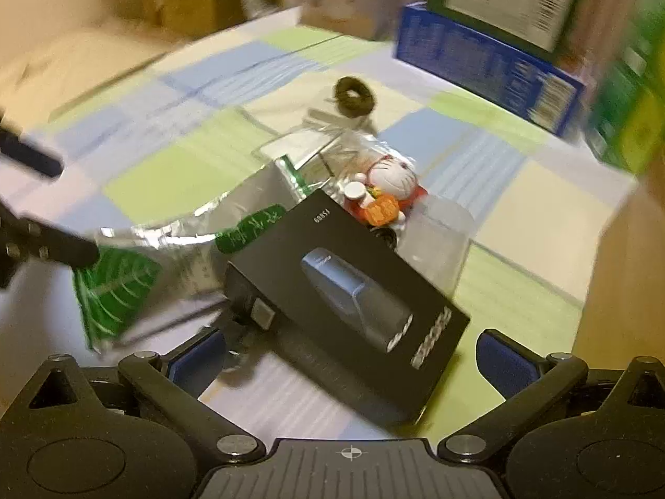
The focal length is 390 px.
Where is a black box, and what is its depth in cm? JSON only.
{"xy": [346, 301], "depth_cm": 19.3}
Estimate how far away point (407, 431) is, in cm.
20.8
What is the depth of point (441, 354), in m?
0.195
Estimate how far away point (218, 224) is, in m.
0.237
